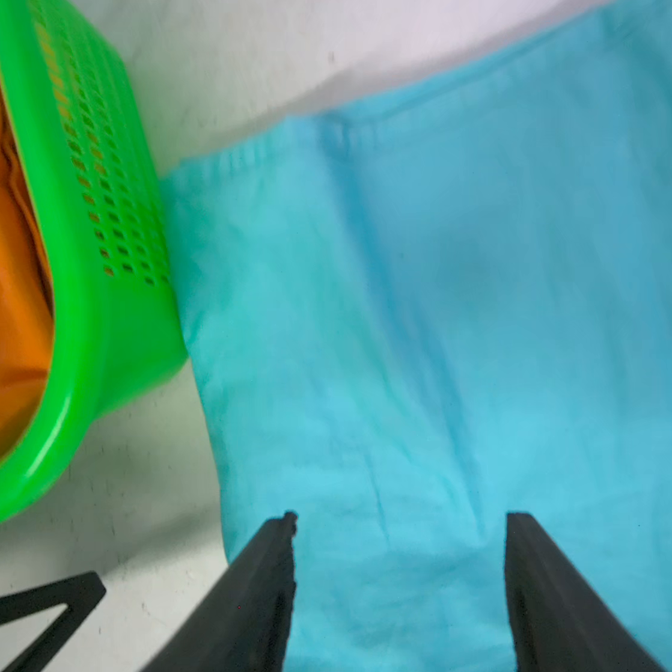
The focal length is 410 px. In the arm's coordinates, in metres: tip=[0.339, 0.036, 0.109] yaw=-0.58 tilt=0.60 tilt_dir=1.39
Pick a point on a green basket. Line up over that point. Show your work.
Green basket: at (118, 349)
Spot straight below the gripper: (448, 450)
Gap right in the image ~ -0.125 m
Gap up in the image ~ 0.041 m
Image right, in the arm's axes = (cos(yaw), sin(yaw)) = (cos(-0.58), sin(-0.58)) = (0.836, -0.548)
Image up, in the arm's axes = (-sin(yaw), cos(yaw)) = (0.548, 0.836)
Move = gap right * image right + gap up * image up = -0.125 * (0.836, -0.548) + 0.041 * (0.548, 0.836) = (-0.082, 0.103) m
New position = tip + move = (0.339, 0.036) + (-0.082, 0.103) = (0.257, 0.139) m
Distance to move = sqrt((-0.082)**2 + 0.103**2) = 0.132 m
Lined up already (within 0.02 m)? 0.132 >= 0.02, so no
